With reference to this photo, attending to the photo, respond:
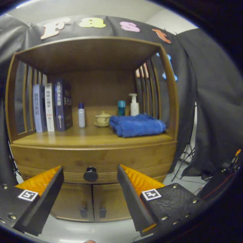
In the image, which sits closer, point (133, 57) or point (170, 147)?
point (170, 147)

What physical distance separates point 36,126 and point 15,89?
457mm

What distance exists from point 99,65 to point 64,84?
0.729 ft

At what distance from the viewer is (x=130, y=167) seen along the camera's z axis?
0.285m

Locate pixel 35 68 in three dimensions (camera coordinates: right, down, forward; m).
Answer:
(-0.402, -0.318, 0.363)

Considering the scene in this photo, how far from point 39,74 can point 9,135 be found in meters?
0.410

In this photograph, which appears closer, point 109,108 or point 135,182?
point 135,182

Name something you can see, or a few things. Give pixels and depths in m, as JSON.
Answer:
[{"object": "countertop", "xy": [90, 137], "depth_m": 0.342}, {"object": "round dark knob", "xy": [90, 174], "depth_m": 0.218}, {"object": "small white bottle", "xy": [81, 115], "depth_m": 0.508}, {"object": "yellowish teapot", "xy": [102, 119], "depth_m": 0.512}, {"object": "pump bottle", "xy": [134, 104], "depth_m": 0.567}, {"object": "folded blue towel", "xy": [137, 125], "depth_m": 0.346}]

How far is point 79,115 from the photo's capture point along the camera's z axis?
50.6 centimetres

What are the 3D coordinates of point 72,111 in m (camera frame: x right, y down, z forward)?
(-0.276, -0.068, 0.583)

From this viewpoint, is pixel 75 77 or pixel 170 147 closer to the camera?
pixel 170 147

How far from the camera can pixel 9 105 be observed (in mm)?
209

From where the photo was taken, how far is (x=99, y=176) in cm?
26.7

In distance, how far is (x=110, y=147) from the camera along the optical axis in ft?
0.903

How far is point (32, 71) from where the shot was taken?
332 mm

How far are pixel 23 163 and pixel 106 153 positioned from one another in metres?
0.264

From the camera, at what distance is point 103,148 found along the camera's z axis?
266 mm

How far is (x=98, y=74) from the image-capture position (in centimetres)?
59.2
